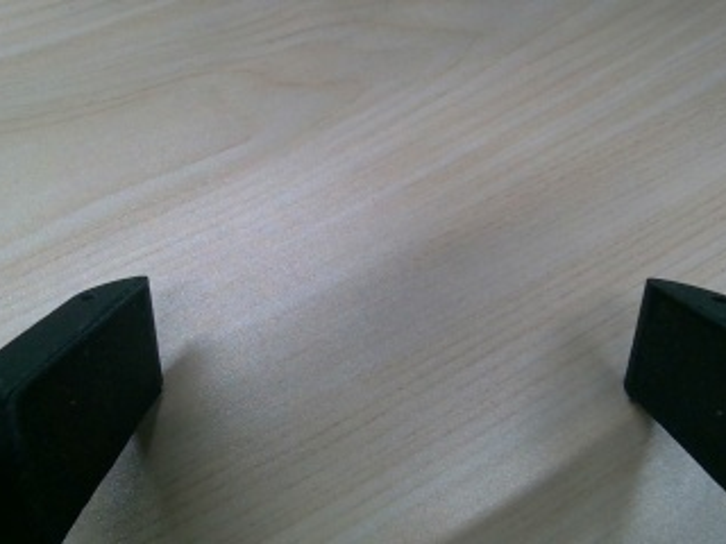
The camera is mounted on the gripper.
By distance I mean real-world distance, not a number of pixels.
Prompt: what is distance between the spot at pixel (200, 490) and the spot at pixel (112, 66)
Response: 0.128 metres

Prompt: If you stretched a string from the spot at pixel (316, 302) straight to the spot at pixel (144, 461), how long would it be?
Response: 0.048 metres

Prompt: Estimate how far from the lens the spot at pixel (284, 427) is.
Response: 0.101 metres

